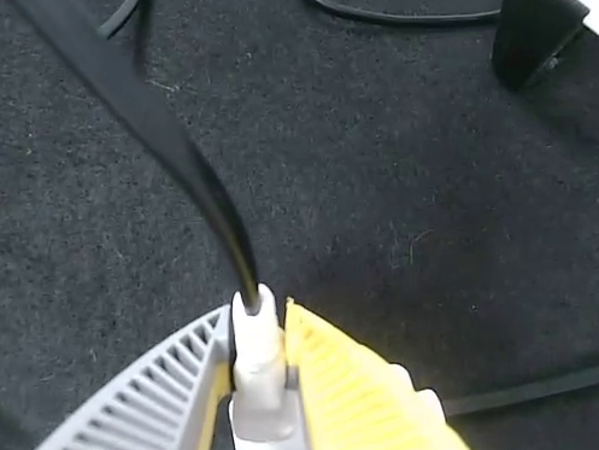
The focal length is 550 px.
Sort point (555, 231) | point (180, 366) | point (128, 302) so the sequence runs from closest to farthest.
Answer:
1. point (180, 366)
2. point (128, 302)
3. point (555, 231)

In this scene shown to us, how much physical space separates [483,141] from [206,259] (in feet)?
0.354

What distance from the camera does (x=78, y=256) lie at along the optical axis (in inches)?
6.85

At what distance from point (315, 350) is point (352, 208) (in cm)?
8.3

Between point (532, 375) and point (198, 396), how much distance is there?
11.7cm

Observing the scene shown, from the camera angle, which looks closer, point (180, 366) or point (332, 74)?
point (180, 366)

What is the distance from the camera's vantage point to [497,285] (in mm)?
182

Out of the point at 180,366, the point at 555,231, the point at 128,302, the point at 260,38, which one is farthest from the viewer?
the point at 260,38

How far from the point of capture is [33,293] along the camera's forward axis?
16.8 centimetres

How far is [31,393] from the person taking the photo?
15.8cm

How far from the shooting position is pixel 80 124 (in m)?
0.192

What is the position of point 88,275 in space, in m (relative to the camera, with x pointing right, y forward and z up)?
(-0.067, 0.172, -0.016)

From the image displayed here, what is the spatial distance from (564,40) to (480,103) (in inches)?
1.78

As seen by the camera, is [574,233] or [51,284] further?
[574,233]

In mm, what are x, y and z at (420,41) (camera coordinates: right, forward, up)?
(47, 219, 72)

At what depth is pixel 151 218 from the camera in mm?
181

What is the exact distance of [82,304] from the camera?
6.63 inches

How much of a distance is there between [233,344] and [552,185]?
136 millimetres

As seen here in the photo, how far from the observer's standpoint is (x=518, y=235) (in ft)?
0.621

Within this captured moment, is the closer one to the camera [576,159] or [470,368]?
[470,368]

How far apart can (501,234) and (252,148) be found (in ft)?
0.296

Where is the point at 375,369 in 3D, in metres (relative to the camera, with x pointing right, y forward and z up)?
(0.014, 0.105, -0.027)

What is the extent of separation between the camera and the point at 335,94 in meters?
0.207
